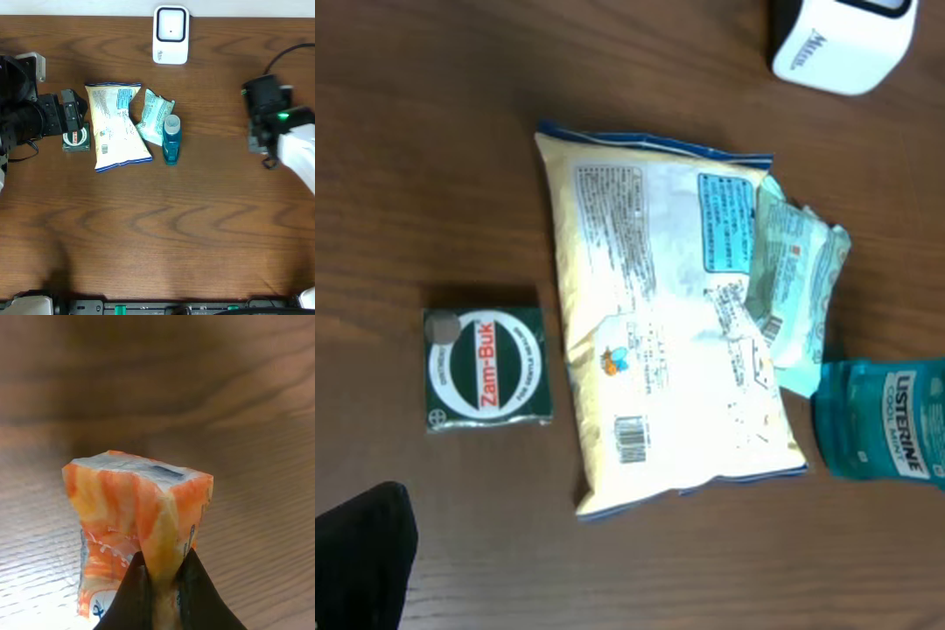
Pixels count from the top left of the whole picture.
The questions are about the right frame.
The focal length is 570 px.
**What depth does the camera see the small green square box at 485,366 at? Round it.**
About 29 centimeters.

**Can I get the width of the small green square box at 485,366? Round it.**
The small green square box at 485,366: about 6 centimeters.

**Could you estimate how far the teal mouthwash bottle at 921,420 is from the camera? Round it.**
29 centimeters or so.

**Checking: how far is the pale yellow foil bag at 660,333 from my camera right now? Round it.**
I'd estimate 31 centimeters.

